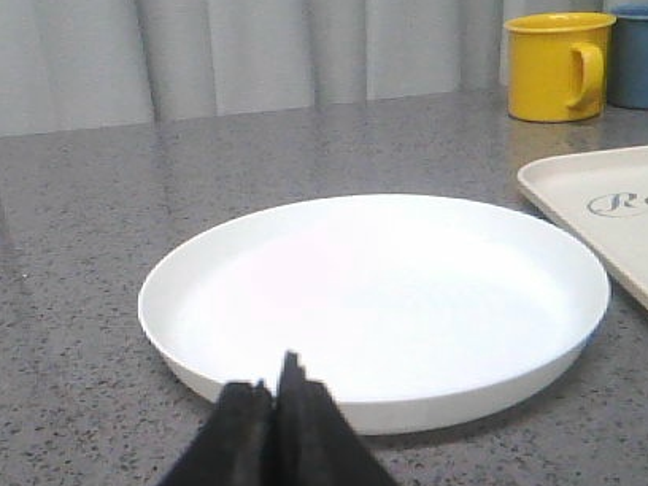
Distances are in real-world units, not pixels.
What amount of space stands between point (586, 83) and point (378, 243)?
263 millimetres

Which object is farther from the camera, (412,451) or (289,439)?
(412,451)

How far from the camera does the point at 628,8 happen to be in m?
0.645

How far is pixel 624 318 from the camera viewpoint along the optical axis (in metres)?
0.319

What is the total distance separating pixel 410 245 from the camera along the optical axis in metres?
0.393

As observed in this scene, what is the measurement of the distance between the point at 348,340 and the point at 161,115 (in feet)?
1.526

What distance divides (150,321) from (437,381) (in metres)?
0.112

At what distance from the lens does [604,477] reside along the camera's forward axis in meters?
0.233

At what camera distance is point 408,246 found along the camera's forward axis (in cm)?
39.2

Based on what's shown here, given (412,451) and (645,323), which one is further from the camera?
(645,323)

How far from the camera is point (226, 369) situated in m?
0.297

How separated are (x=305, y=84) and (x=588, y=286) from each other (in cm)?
44.8

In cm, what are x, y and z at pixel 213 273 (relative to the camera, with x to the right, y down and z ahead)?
(-5.3, 1.5, 37.1)

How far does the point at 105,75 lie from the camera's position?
0.682 meters

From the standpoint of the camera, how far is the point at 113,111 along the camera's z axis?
27.40 inches

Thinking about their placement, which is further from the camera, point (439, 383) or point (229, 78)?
point (229, 78)

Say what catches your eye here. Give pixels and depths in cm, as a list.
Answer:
- plate (380,296): 35.1 cm

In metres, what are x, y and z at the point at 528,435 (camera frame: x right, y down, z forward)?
(0.065, 0.061, 0.252)
